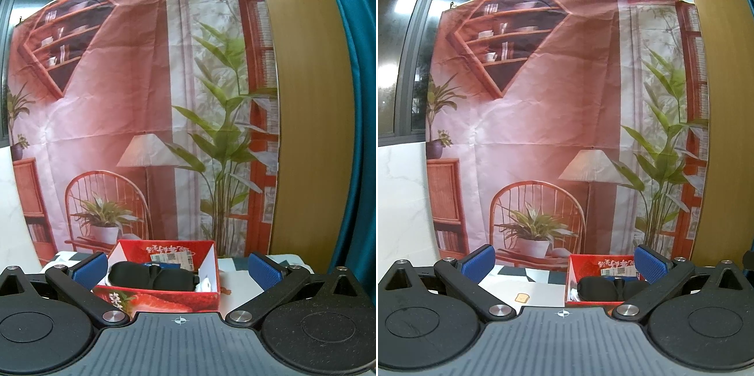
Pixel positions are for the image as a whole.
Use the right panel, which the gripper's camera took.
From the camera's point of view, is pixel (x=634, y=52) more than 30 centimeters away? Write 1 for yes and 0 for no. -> 1
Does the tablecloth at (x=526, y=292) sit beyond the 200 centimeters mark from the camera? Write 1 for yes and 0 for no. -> 0
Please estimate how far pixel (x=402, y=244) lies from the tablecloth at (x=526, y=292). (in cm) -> 82.4 centimeters
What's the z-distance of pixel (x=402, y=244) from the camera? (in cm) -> 90.8 centimeters
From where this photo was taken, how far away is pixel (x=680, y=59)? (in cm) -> 63.0 centimeters
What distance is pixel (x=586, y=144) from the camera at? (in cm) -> 76.1 centimeters
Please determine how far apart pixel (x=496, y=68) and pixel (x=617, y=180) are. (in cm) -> 64.7 centimeters
